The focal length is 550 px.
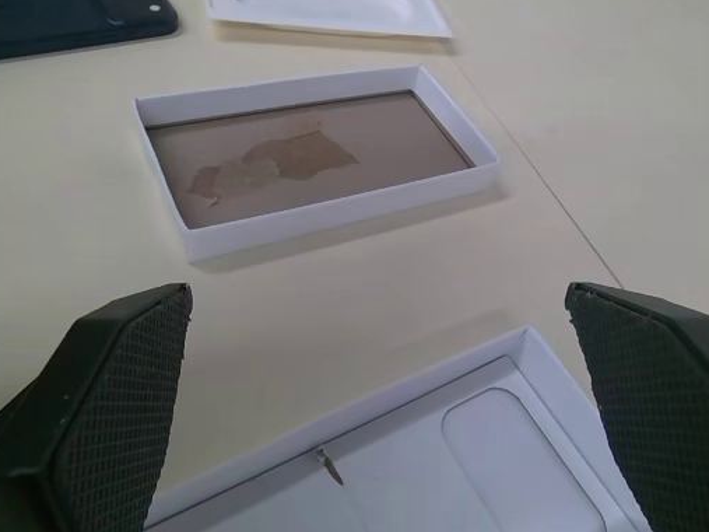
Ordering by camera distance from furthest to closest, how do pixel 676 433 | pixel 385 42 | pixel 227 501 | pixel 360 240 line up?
pixel 385 42 → pixel 360 240 → pixel 227 501 → pixel 676 433

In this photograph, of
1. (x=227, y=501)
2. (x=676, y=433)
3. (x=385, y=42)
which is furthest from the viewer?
(x=385, y=42)

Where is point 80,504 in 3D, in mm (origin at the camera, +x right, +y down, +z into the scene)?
(-31, 27, 60)

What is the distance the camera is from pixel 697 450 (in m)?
0.07

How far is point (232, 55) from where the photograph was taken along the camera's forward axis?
0.34 m

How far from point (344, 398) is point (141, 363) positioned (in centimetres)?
14.7

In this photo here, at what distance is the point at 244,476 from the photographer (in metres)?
0.19

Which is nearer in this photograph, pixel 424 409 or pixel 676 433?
pixel 676 433

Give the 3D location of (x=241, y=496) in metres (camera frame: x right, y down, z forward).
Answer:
(-0.039, 0.079, 0.187)

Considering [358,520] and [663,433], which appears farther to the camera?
[358,520]

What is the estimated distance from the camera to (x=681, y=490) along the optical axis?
0.07 m

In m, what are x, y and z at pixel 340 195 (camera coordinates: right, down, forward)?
(-0.008, -0.037, 0.285)

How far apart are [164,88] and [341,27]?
0.436ft

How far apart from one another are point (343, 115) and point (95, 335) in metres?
0.27

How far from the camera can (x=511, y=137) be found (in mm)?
343

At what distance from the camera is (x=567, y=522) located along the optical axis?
0.683 ft

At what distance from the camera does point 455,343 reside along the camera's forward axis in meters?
0.24

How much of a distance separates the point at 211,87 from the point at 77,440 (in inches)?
11.25

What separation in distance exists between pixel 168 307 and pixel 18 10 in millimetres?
321

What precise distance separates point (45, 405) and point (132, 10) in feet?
1.10

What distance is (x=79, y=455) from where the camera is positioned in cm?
6.0

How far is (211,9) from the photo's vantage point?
1.136 ft

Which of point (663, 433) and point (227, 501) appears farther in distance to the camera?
point (227, 501)
